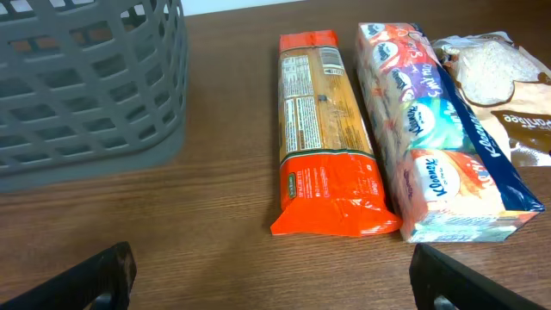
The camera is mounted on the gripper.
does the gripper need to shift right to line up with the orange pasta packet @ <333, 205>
yes

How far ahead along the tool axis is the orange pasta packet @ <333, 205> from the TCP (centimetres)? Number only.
10.6

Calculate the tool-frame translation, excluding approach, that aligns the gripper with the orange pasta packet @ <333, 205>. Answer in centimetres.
4.6 to the right, then 5.3 down

